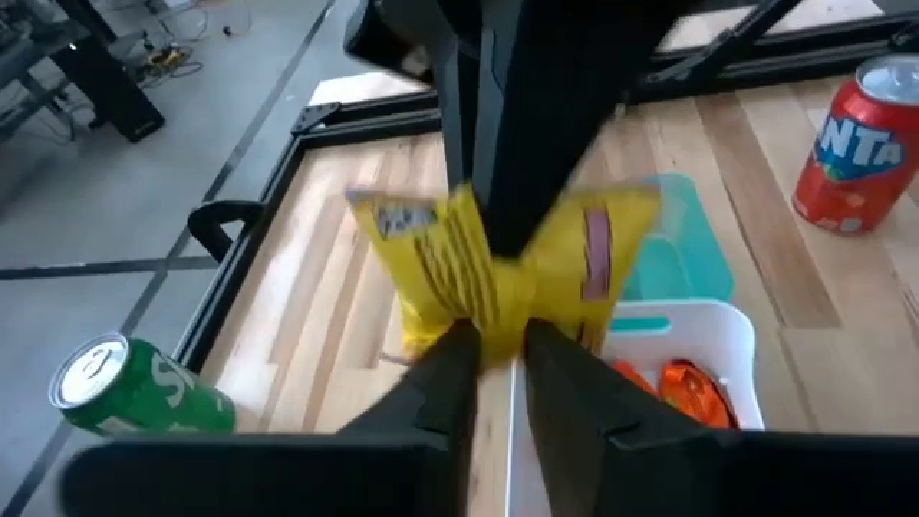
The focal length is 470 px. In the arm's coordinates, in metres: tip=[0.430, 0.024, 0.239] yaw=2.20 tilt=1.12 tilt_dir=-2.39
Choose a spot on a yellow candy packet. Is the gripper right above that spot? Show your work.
Yellow candy packet: pixel (560, 285)
Spot straight below the gripper: (505, 343)
Error right in the image: about 0.015 m
Error up in the image: about 0.007 m
Image right, in the arm's axes = (cos(yaw), sin(yaw)) = (cos(2.20), sin(2.20)) = (-0.589, 0.808)
Image up, in the arm's axes = (-sin(yaw), cos(yaw)) = (-0.808, -0.589)
Move = error right * image right + error up * image up = 0.015 * (-0.589, 0.808) + 0.007 * (-0.808, -0.589) = (-0.014, 0.008) m
Goal = tip + move = (0.430, 0.024) + (-0.014, 0.008) = (0.416, 0.032) m
Distance to move = sqrt((-0.014)^2 + 0.008^2) = 0.016 m
Lined up (within 0.02 m)? 0.016 < 0.02, so yes
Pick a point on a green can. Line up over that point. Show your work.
Green can: pixel (122, 389)
Spot straight below the gripper: (505, 343)
Error right in the image: about -0.272 m
Error up in the image: about 0.087 m, after correcting for the viewing angle (in raw pixels, the point is below the landing spot)
Image right, in the arm's axes = (cos(yaw), sin(yaw)) = (cos(2.20), sin(2.20)) = (-0.589, 0.808)
Image up, in the arm's axes = (-sin(yaw), cos(yaw)) = (-0.808, -0.589)
Move = error right * image right + error up * image up = -0.272 * (-0.589, 0.808) + 0.087 * (-0.808, -0.589) = (0.090, -0.271) m
Goal = tip + move = (0.430, 0.024) + (0.090, -0.271) = (0.520, -0.247) m
Distance to move = sqrt(0.090^2 + (-0.271)^2) = 0.286 m
Lined up already (within 0.02 m)? 0.286 >= 0.02, so no
